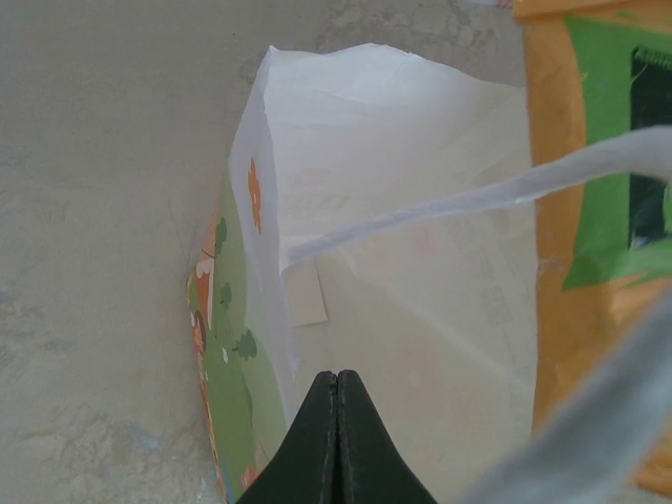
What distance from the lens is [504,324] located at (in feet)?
1.348

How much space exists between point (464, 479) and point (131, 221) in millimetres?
372

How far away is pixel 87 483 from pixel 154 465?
0.045 m

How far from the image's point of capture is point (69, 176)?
349mm

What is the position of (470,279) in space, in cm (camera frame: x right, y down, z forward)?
(13.9, 3.1, 41.0)

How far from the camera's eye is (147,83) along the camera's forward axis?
0.396m

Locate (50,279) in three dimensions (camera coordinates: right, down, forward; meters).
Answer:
(-0.224, 0.024, 0.323)

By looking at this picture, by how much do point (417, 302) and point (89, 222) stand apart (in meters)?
0.301

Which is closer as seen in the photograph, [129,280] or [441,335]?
[129,280]

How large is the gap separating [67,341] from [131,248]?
0.087 m

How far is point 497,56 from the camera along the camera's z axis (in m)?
0.577

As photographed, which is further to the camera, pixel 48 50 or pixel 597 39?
pixel 48 50

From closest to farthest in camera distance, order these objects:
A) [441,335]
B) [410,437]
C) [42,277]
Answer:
[42,277] → [410,437] → [441,335]

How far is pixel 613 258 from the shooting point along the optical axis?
120mm

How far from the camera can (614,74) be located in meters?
0.117

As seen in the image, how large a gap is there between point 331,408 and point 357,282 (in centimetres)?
31.4

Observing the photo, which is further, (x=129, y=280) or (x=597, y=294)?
(x=129, y=280)

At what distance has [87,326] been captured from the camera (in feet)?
1.057

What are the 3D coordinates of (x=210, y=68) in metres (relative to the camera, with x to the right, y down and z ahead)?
(-0.126, -0.188, 0.423)

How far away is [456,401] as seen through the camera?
0.382 m

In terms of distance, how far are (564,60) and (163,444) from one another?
0.349 m

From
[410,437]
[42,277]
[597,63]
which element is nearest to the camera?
[597,63]

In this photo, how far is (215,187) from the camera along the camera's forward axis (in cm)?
38.9
